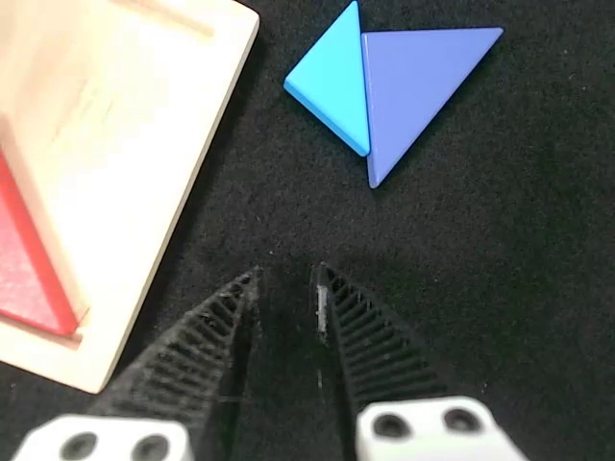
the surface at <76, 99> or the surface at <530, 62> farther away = the surface at <530, 62>
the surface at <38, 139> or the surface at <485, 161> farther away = the surface at <485, 161>
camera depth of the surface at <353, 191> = 147 mm
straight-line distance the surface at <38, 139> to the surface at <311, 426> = 125 mm
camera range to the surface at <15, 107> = 133 mm
